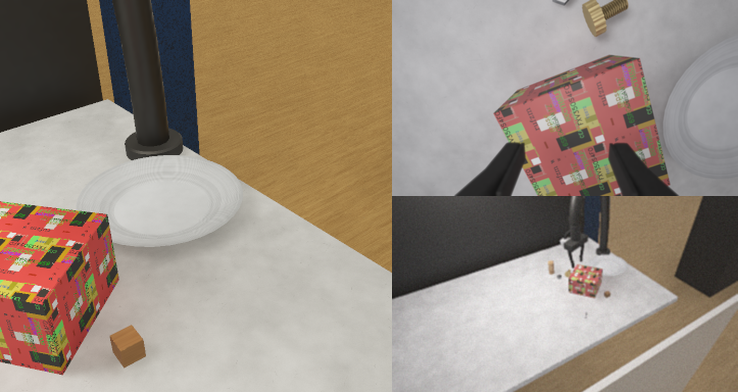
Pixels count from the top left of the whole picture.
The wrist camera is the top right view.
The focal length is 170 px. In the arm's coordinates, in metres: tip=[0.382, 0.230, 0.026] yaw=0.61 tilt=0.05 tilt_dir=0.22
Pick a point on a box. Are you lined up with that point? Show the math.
Box: at (583, 127)
Where the gripper would land: (564, 117)
Gap right in the picture ≈ 0.018 m
Gap up in the picture ≈ -0.010 m
Picture right, in the arm's axes = (cos(yaw), sin(yaw)) = (cos(0.61), sin(0.61)) = (0.820, 0.573)
Picture up, in the arm's axes = (-sin(yaw), cos(yaw)) = (-0.573, 0.820)
Move = gap right × picture right + gap up × picture up = 0.018 × (0.820, 0.573) + (-0.010) × (-0.573, 0.820) = (0.020, 0.002) m
Target = tip + move = (0.382, 0.230) + (0.020, 0.002) = (0.402, 0.232) m
Length of the move = √(0.020² + 0.002²) = 0.02010 m
Lined up (within 0.02 m)? 0.02010 ≥ 0.02, so no
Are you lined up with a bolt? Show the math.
Bolt: at (598, 16)
Where the gripper would land: (564, 117)
Gap right in the picture ≈ 0.037 m
Gap up in the picture ≈ 0.091 m
Picture right, in the arm's axes = (cos(yaw), sin(yaw)) = (cos(0.61), sin(0.61)) = (0.820, 0.573)
Picture up, in the arm's axes = (-sin(yaw), cos(yaw)) = (-0.573, 0.820)
Move = gap right × picture right + gap up × picture up = 0.037 × (0.820, 0.573) + 0.091 × (-0.573, 0.820) = (-0.022, 0.096) m
Target = tip + move = (0.382, 0.230) + (-0.022, 0.096) = (0.360, 0.326) m
Length of the move = √((-0.022)² + 0.096²) = 0.098 m
Lined up (within 0.02 m)? 0.098 ≥ 0.02, so no
